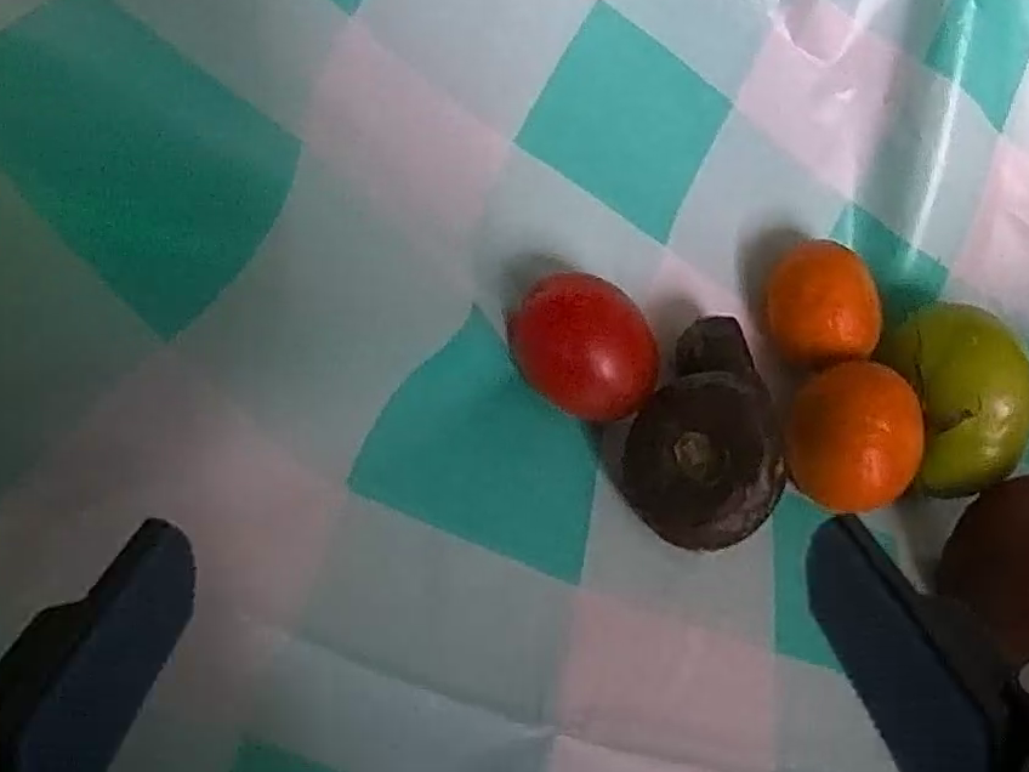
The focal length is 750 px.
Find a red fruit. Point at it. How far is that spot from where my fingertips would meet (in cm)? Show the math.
Where the fingertips would meet: at (500, 512), depth ~ 13.1 cm
Red fruit: at (583, 342), depth ~ 18.0 cm
Forward = object depth - fingertip depth = 18.0 - 13.1 = 4.9 cm
Right of the fingertips ~ 2.0 cm
Down from the fingertips ~ -2.9 cm
Total distance = sqrt(forward**2 + right**2 + down**2) = sqrt(4.9**2 + 2.0**2 + (-2.9)**2) = 6.0 cm
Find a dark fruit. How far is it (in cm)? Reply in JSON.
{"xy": [704, 441], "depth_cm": 17.0}
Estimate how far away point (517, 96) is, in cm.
20.8
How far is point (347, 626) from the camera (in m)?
0.133
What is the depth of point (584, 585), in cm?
16.1
